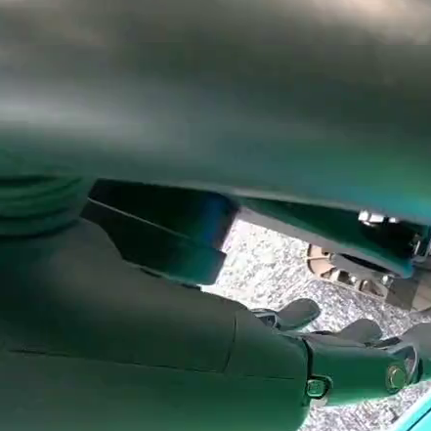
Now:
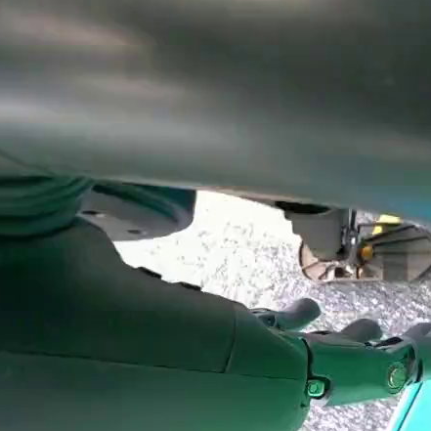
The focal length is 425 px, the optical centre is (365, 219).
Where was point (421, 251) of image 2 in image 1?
out of view
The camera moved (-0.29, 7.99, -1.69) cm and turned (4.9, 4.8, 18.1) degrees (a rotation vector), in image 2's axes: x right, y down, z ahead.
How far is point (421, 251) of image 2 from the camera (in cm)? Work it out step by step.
Same point in image 1: out of view, so can't triangulate
Depth ≈ 73.9 cm
